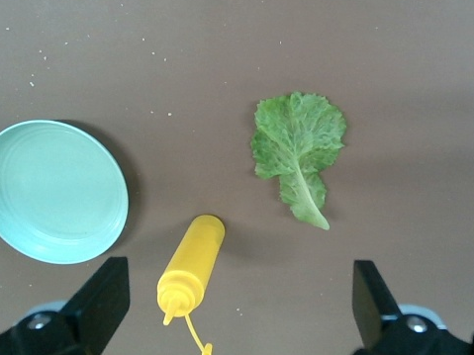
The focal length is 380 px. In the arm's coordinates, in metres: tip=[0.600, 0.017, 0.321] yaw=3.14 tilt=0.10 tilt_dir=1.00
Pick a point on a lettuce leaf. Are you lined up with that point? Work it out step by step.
Lettuce leaf: pixel (297, 141)
Going straight down, the gripper lands at: (271, 129)
Gap right in the picture ≈ 0.030 m
Gap up in the picture ≈ -0.016 m
Picture right, in the arm's axes = (cos(yaw), sin(yaw)) = (cos(3.14), sin(3.14)) = (-1.000, 0.002)
Picture up, in the arm's axes = (-sin(yaw), cos(yaw)) = (-0.002, -1.000)
Move = gap right * picture right + gap up * picture up = 0.030 * (-1.000, 0.002) + (-0.016) * (-0.002, -1.000) = (-0.030, 0.016) m
Goal = tip + move = (0.600, 0.017) + (-0.030, 0.016) = (0.570, 0.033) m
Distance to move = sqrt((-0.030)^2 + 0.016^2) = 0.034 m
Lined up (within 0.02 m)? 0.034 >= 0.02, so no
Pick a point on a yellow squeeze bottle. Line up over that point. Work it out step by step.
Yellow squeeze bottle: pixel (182, 285)
Going straight down, the gripper lands at: (271, 129)
Gap right in the picture ≈ -0.083 m
Gap up in the picture ≈ -0.127 m
Picture right, in the arm's axes = (cos(yaw), sin(yaw)) = (cos(3.14), sin(3.14)) = (-1.000, 0.002)
Picture up, in the arm's axes = (-sin(yaw), cos(yaw)) = (-0.002, -1.000)
Move = gap right * picture right + gap up * picture up = -0.083 * (-1.000, 0.002) + (-0.127) * (-0.002, -1.000) = (0.083, 0.127) m
Goal = tip + move = (0.600, 0.017) + (0.083, 0.127) = (0.683, 0.144) m
Distance to move = sqrt(0.083^2 + 0.127^2) = 0.152 m
Lined up before moving (within 0.02 m)? 0.152 >= 0.02, so no
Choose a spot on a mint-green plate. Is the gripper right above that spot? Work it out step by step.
Mint-green plate: pixel (52, 194)
Going straight down, the gripper lands at: (271, 129)
Gap right in the picture ≈ -0.297 m
Gap up in the picture ≈ -0.091 m
Picture right, in the arm's axes = (cos(yaw), sin(yaw)) = (cos(3.14), sin(3.14)) = (-1.000, 0.002)
Picture up, in the arm's axes = (-sin(yaw), cos(yaw)) = (-0.002, -1.000)
Move = gap right * picture right + gap up * picture up = -0.297 * (-1.000, 0.002) + (-0.091) * (-0.002, -1.000) = (0.297, 0.090) m
Goal = tip + move = (0.600, 0.017) + (0.297, 0.090) = (0.897, 0.107) m
Distance to move = sqrt(0.297^2 + 0.090^2) = 0.310 m
Lined up (within 0.02 m)? 0.310 >= 0.02, so no
